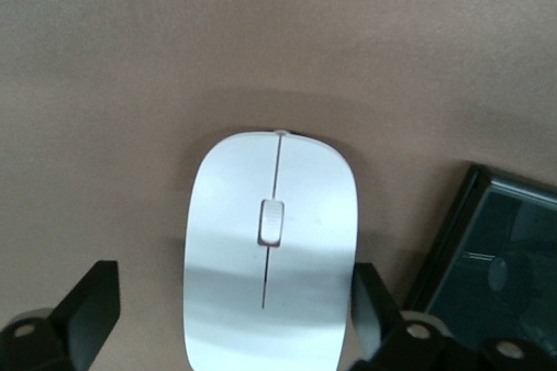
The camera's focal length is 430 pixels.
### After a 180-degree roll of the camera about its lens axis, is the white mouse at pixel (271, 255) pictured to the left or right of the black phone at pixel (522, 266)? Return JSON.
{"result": "right"}

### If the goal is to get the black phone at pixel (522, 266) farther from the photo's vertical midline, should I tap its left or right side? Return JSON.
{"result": "left"}

